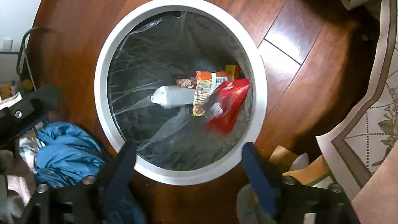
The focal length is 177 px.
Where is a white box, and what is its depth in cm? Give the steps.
Location: (173, 96)
Edges: (172, 85), (172, 107)
Size in the image = 107 - 85 = 22 px
True size: about 4.3 cm
Depth = focal length * true size / size in the image = 177 * 4.3 / 22 = 34.6 cm
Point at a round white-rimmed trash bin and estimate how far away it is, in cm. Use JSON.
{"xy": [104, 86], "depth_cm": 24.4}
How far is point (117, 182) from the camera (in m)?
0.083
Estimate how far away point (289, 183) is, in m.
0.073
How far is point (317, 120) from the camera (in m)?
0.350
